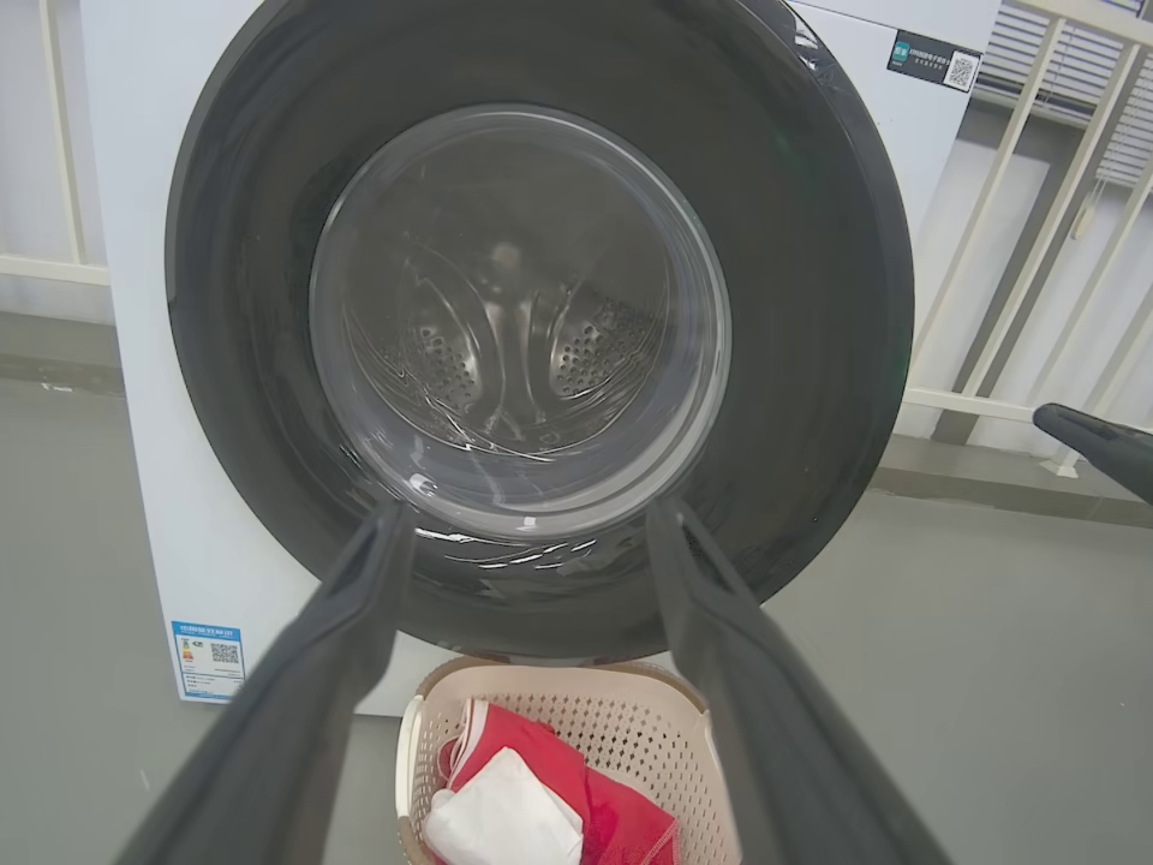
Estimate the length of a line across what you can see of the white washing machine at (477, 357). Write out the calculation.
Physical size ≈ 56.7 cm
Endpoints: (123, 357), (904, 357)
Size in the image = 904 - 123 = 781 px
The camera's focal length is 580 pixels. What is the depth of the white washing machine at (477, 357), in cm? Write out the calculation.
Distance = focal length · physical size / size in the image = 580 · 56.7 / 781 = 42.1 cm
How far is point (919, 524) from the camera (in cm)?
139.7
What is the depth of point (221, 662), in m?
0.61
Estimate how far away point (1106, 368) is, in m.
1.59
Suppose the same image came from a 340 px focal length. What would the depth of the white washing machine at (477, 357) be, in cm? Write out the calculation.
Distance = focal length · physical size / size in the image = 340 · 56.7 / 781 = 24.7 cm
